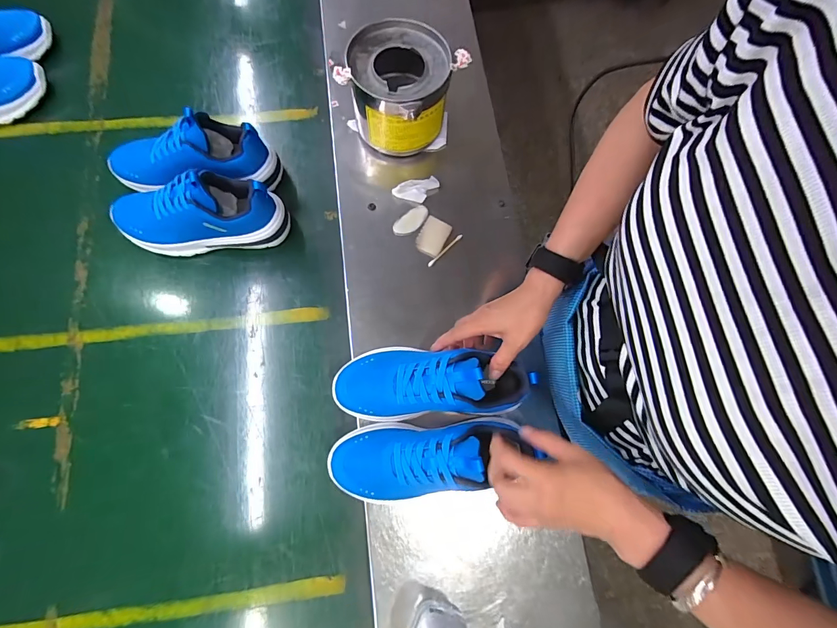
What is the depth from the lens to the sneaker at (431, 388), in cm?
45.3
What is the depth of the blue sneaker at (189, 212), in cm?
53.5
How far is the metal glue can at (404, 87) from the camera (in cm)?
56.1
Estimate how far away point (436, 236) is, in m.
0.567
